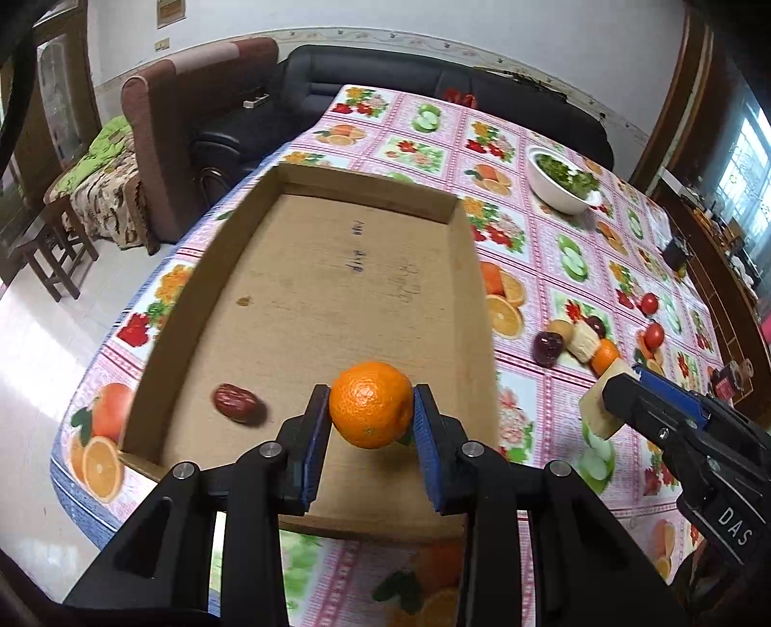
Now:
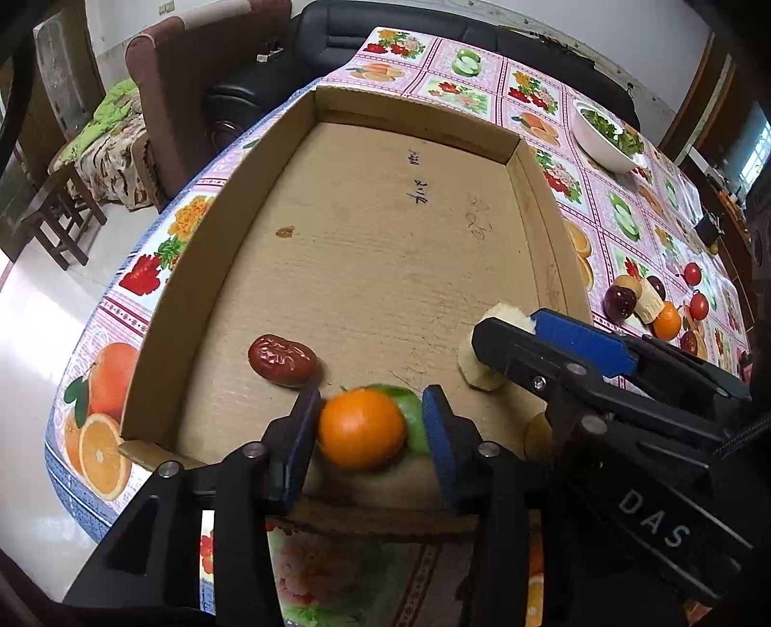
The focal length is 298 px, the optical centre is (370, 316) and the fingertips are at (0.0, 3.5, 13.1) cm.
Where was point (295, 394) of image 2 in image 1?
[244, 428]
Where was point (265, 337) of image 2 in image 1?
[224, 385]
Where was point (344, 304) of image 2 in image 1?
[284, 360]
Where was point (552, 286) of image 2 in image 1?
[468, 340]
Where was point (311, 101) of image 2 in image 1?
[274, 175]
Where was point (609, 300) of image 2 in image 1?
[536, 346]
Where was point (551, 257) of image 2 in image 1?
[469, 314]
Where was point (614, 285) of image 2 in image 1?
[542, 331]
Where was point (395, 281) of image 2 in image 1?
[326, 341]
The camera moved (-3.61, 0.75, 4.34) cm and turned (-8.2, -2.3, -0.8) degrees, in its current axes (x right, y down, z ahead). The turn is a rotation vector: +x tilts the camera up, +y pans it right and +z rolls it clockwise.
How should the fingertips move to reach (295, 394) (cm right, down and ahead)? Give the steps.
In image 1: (244, 428)
Lens distortion: too large to triangulate
Depth ~ 13.1 cm
Right of the camera ~ -3.5 cm
Down from the camera ~ 3.6 cm
Offset = (right, down, depth) - fingertips = (-3.5, 3.6, 13.1) - (0.0, 3.5, 13.1) = (-3.5, 0.1, 0.0) cm
If I closed now, would that point be between the fingertips? maybe
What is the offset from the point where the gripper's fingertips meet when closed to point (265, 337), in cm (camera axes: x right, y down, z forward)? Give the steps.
In image 1: (224, 385)
Lens distortion: too large to triangulate
Depth ~ 12.4 cm
Right of the camera ~ -4.6 cm
Down from the camera ~ 0.9 cm
Offset = (right, down, depth) - fingertips = (-4.6, 0.9, 12.4) - (0.0, 3.5, 13.1) = (-4.6, -2.6, -0.7) cm
If I closed now, would that point be between the fingertips? no
